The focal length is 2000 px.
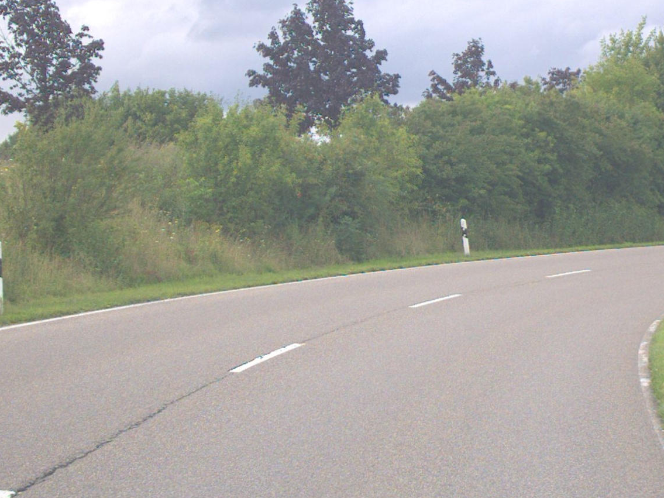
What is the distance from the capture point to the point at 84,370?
18.2m

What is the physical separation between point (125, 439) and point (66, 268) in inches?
855

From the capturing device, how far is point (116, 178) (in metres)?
36.6

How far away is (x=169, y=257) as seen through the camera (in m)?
38.2

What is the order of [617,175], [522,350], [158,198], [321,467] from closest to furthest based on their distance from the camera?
[321,467], [522,350], [158,198], [617,175]

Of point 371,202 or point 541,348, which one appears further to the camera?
point 371,202

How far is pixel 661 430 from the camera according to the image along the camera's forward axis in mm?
14021

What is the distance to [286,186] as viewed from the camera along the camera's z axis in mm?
46282

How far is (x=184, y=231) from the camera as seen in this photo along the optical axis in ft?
139

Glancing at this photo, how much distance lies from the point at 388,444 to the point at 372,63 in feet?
186

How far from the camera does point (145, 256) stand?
1486 inches

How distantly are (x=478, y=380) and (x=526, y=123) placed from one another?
46933 millimetres

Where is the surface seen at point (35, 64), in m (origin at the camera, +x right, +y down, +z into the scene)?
(-7.48, -4.64, 50.92)

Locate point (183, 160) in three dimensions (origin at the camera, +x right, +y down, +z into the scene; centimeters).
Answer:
(-345, -204, 4671)

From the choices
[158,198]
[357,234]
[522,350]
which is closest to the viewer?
[522,350]

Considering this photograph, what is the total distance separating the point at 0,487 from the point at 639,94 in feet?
216

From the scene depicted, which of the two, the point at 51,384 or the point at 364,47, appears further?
the point at 364,47

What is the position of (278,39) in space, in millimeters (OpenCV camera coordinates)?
(-1857, -7225, 69784)

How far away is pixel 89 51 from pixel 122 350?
97.6ft

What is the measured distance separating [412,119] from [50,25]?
533 inches

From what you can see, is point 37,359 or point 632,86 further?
point 632,86

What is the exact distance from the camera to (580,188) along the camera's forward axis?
65978 mm

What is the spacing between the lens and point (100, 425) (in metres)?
14.0
